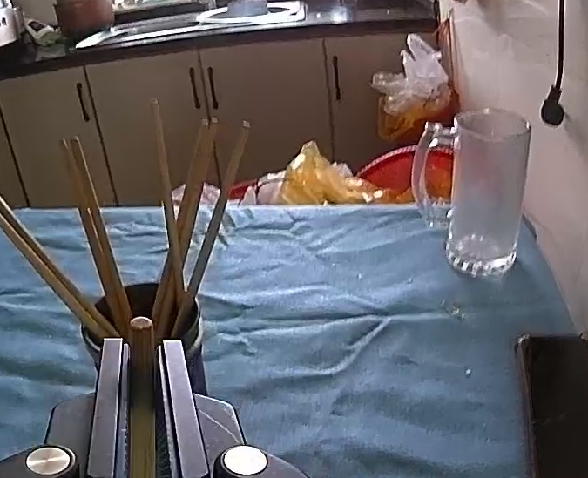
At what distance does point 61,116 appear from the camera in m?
1.60

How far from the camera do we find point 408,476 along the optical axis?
350 mm

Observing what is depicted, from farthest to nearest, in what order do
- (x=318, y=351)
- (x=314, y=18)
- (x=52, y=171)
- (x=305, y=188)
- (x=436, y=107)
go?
(x=52, y=171) → (x=314, y=18) → (x=436, y=107) → (x=305, y=188) → (x=318, y=351)

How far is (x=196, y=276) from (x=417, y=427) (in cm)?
20.5

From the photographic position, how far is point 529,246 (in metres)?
0.58

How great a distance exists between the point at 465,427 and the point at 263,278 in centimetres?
26.8

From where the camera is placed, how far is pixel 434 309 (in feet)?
1.65

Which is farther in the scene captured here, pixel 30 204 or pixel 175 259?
pixel 30 204

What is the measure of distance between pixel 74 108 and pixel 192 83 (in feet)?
1.33

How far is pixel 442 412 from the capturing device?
1.310 ft

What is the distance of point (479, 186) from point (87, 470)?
0.49 meters

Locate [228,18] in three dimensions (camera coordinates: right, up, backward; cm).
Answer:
(-17.3, 67.1, -153.5)

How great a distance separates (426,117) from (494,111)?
827mm

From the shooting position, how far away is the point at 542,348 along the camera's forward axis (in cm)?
43.4

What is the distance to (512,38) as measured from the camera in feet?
2.81

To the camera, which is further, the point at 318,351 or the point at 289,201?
the point at 289,201

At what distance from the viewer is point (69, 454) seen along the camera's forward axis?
74 mm

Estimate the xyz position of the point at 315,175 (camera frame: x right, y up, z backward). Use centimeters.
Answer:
(4.2, 11.4, -97.7)

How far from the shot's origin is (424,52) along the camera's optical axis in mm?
1235

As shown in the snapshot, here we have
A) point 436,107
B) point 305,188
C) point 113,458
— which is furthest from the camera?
point 436,107

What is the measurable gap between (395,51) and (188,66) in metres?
0.61

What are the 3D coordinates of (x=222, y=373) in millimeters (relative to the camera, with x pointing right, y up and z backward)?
(-57, -114, -444)

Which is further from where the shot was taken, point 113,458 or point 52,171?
point 52,171
